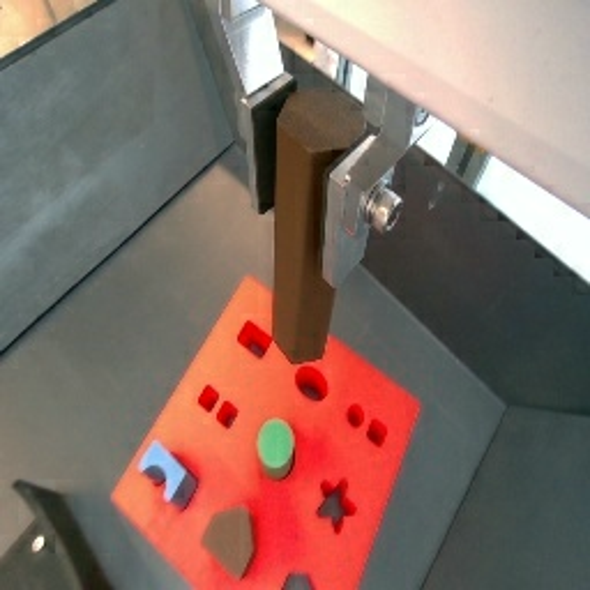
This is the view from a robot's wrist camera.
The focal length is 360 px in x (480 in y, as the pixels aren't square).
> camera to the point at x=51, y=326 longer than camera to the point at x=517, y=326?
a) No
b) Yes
b
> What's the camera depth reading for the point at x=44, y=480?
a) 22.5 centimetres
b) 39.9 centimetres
b
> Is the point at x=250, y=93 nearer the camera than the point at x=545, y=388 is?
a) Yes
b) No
a
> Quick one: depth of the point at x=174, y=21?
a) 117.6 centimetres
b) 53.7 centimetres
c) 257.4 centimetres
b
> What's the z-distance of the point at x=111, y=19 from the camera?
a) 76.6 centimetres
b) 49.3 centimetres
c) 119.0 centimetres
b
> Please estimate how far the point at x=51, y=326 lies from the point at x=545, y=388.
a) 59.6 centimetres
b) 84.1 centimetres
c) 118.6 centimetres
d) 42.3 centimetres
a
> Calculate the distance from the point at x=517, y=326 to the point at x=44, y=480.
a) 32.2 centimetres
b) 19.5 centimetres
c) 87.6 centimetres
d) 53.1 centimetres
d
